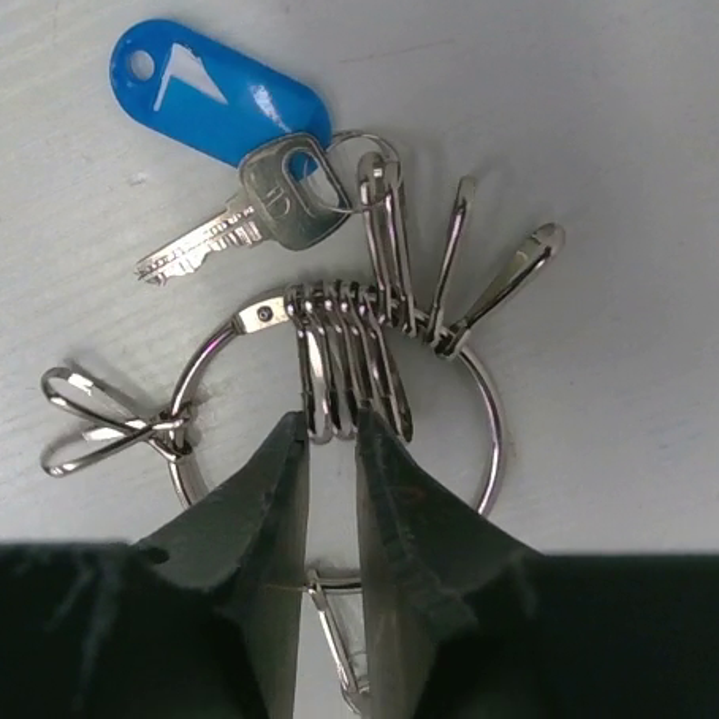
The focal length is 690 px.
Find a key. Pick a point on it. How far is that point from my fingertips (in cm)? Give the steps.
Where the fingertips would meet: pixel (330, 427), depth ≈ 14.9 cm
Key: pixel (277, 213), depth ≈ 14.6 cm
Ahead = object depth − fingertip depth = 14.6 − 14.9 = -0.3 cm
Right of the fingertips ≈ -1.1 cm
Down from the fingertips ≈ -4.6 cm
Total distance = √(ahead² + right² + down²) = √((-0.3)² + (-1.1)² + (-4.6)²) = 4.7 cm
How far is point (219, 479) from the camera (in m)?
0.176
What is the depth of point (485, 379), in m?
0.161
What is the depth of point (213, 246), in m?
0.154
